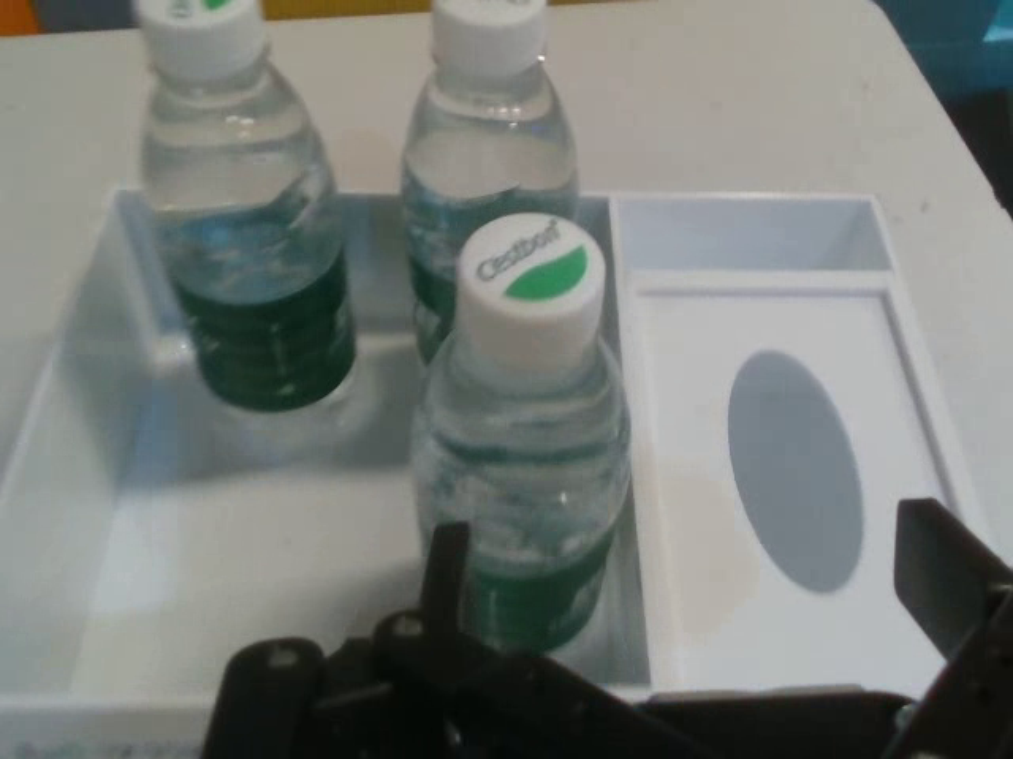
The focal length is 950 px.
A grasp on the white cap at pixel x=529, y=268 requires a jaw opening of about 1.2 inches.
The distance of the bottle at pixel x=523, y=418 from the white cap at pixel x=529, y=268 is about 1.6 inches.
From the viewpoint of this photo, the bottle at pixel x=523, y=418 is 8.8 inches away.
